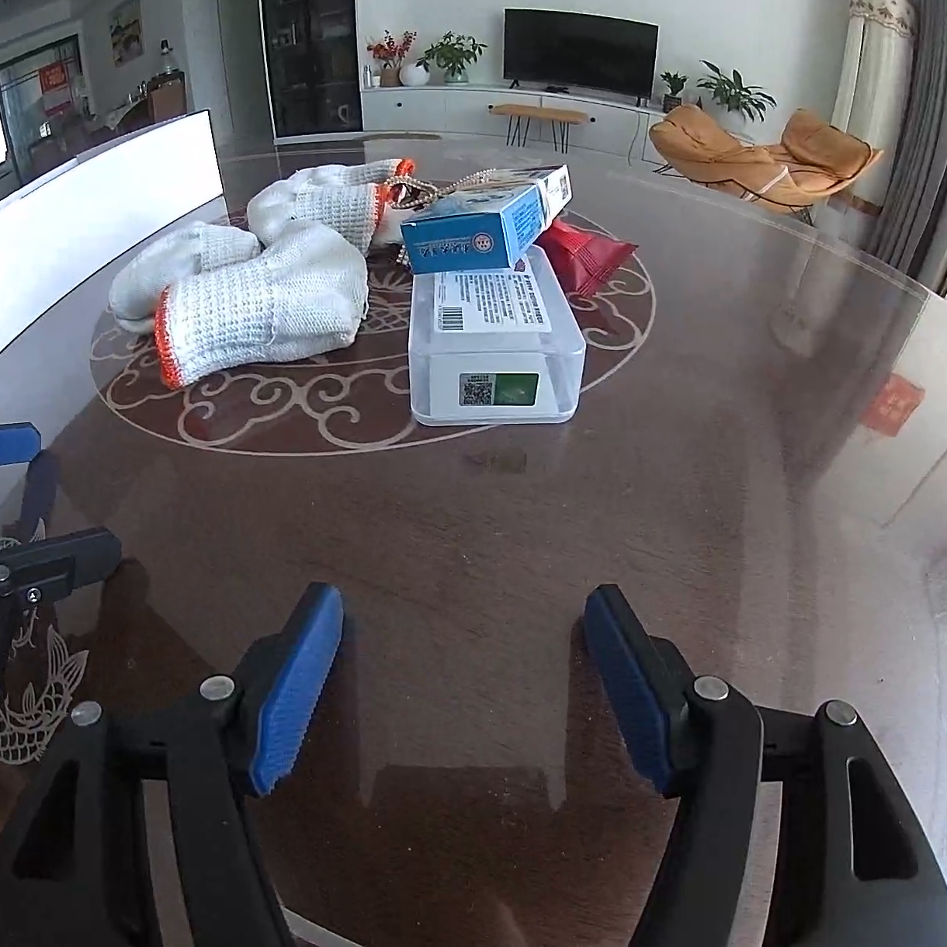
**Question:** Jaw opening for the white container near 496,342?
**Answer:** about 6.0 centimetres

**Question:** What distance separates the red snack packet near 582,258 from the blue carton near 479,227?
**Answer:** about 8.5 centimetres

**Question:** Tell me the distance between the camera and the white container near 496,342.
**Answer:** about 15.9 centimetres

